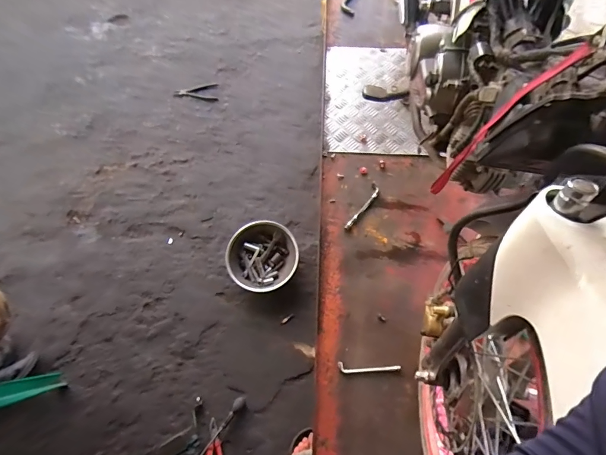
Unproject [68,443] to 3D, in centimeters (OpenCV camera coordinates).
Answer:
(-77.3, 71.1, 117.2)

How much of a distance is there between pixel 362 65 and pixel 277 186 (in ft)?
1.938

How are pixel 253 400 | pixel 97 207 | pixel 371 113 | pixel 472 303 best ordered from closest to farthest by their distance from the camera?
pixel 472 303 → pixel 371 113 → pixel 253 400 → pixel 97 207

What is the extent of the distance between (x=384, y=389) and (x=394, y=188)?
0.548m

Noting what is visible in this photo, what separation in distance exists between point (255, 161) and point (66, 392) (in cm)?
109.4

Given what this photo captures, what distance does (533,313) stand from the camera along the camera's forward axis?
37.8cm

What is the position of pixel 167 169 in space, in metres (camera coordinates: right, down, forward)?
(-0.598, -0.254, 1.565)

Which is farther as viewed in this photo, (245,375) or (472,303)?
(245,375)

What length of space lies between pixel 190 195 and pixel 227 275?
0.386 metres

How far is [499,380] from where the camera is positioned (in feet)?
1.934

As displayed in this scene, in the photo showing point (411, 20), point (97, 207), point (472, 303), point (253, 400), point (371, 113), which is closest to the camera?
point (472, 303)

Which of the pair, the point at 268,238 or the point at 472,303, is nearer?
the point at 472,303

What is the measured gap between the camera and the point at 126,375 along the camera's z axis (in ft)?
4.097

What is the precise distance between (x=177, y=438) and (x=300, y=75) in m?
1.571

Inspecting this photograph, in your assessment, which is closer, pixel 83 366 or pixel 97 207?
pixel 83 366

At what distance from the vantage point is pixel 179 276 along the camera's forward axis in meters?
1.385

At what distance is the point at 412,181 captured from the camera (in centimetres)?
105.2

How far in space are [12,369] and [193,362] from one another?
55.2 cm

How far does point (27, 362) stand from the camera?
117.8cm

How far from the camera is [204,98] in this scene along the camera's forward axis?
1.672m

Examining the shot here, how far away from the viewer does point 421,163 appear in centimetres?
107.2

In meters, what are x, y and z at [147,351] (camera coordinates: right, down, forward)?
(-0.558, 0.444, 1.277)

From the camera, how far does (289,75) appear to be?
169.8 cm
